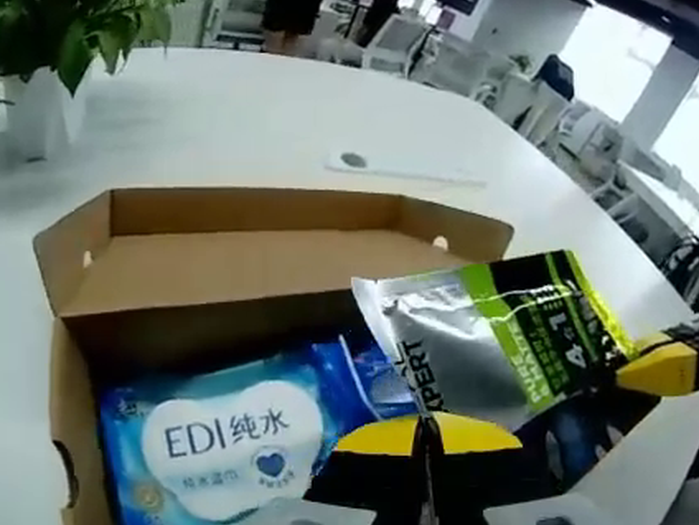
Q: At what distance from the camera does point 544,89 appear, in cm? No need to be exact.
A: 313 cm.
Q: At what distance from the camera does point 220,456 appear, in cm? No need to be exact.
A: 16 cm.
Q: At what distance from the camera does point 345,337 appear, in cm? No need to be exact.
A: 22 cm.
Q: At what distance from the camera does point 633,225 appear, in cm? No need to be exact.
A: 193 cm.
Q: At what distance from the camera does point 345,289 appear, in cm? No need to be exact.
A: 20 cm.
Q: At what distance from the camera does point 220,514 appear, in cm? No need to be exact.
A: 14 cm.
